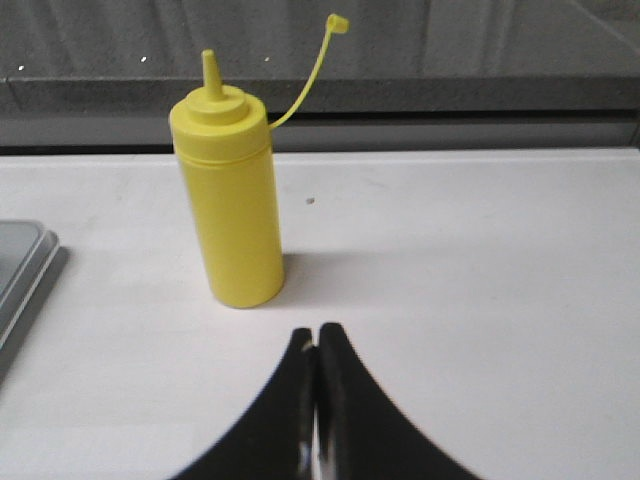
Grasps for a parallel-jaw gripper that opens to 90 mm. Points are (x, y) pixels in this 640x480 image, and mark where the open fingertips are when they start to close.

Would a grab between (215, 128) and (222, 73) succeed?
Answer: Yes

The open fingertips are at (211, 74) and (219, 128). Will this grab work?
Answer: Yes

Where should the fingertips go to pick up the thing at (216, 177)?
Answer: [[152, 93], [278, 114]]

